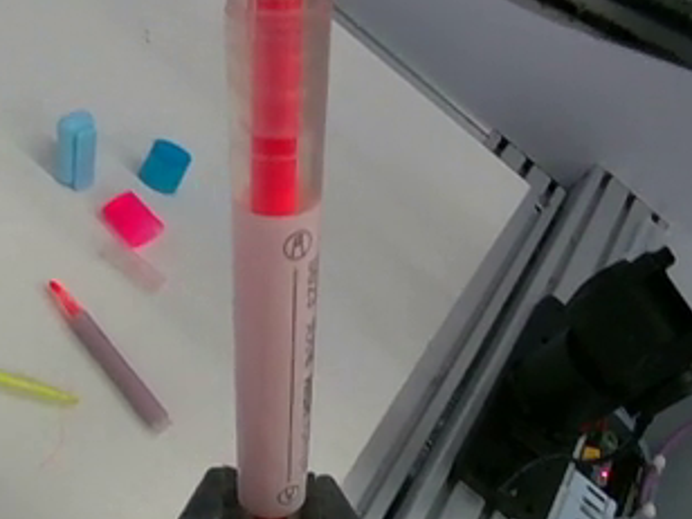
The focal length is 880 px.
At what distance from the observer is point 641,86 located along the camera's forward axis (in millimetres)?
799

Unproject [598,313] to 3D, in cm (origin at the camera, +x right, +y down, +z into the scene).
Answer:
(14.7, 3.3, 52.3)

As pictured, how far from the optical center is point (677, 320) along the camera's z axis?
499mm

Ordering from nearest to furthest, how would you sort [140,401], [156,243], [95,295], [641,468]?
[140,401] → [95,295] → [156,243] → [641,468]

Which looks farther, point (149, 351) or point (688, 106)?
point (688, 106)

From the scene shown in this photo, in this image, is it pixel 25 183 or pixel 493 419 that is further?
pixel 493 419

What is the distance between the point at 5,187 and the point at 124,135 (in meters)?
0.10

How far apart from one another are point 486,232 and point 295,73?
63.4cm

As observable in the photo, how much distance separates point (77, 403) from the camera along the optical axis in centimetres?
45.0

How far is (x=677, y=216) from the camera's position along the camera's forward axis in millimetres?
851

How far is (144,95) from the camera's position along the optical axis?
61.3 cm

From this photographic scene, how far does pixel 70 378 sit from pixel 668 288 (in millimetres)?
335

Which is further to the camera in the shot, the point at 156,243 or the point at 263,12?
the point at 156,243

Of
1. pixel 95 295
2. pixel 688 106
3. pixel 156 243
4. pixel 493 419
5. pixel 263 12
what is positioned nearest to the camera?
pixel 263 12

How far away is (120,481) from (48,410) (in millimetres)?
53

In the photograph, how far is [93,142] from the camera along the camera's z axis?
52.3 centimetres

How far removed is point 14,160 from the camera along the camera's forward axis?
525mm

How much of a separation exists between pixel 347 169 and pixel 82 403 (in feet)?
0.98

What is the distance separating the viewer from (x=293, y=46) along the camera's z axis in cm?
8.8

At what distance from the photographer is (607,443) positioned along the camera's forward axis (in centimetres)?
63.2

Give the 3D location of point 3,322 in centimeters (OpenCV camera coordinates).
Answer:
(-18.3, 3.3, 45.7)

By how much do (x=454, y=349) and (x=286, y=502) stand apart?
0.51 meters

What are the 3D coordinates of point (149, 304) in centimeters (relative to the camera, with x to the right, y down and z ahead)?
(-11.6, 2.7, 51.1)
